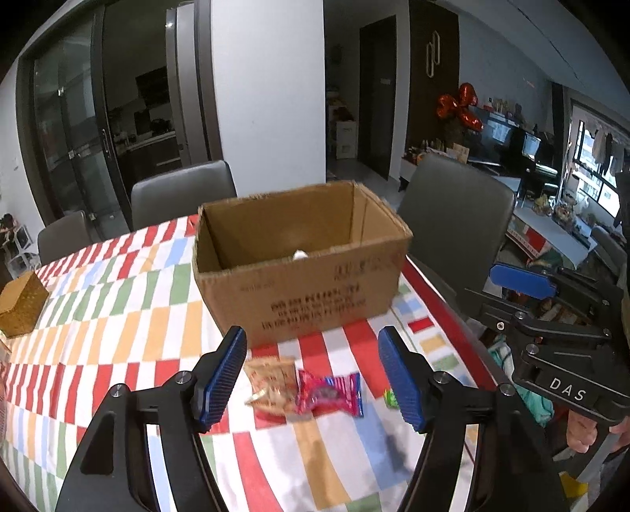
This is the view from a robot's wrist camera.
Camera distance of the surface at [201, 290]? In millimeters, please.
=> 212
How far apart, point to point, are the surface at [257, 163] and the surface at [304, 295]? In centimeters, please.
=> 123
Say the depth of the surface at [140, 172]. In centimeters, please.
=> 258
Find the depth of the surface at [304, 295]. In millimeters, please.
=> 257
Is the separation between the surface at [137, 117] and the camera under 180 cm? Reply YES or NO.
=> NO
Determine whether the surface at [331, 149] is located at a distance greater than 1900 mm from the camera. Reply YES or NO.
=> YES
